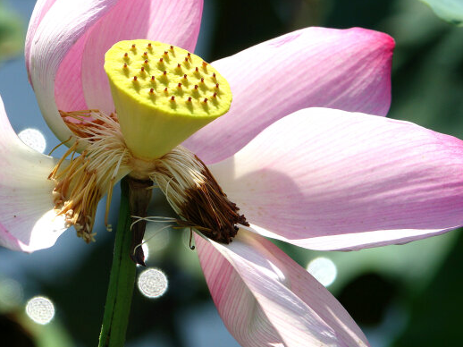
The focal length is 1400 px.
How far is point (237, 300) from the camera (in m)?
0.404
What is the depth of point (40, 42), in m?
0.399
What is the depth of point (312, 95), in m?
0.438
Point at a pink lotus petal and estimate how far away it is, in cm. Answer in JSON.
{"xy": [357, 181], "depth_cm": 40.6}
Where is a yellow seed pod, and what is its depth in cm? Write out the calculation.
Location: (163, 95)
Endpoints: (105, 64), (213, 120)
Span in pixels = sqrt((213 - 105)**2 + (120 - 64)**2) = 122 px
Physical span ~ 3.6 cm
Distance = focal length * physical span / span in pixels = 1400 * 3.6 / 122 = 41.3 cm
